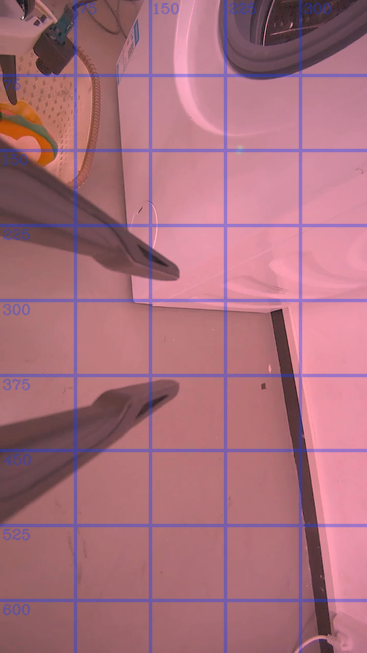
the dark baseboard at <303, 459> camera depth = 72.0 centimeters
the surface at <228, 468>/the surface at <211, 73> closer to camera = the surface at <211, 73>
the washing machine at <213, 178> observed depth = 30.8 centimeters
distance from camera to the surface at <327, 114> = 20.2 centimeters
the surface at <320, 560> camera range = 66.8 centimeters
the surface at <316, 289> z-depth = 56.3 centimeters
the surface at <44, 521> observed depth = 35.7 centimeters
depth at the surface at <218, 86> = 33.3 centimeters
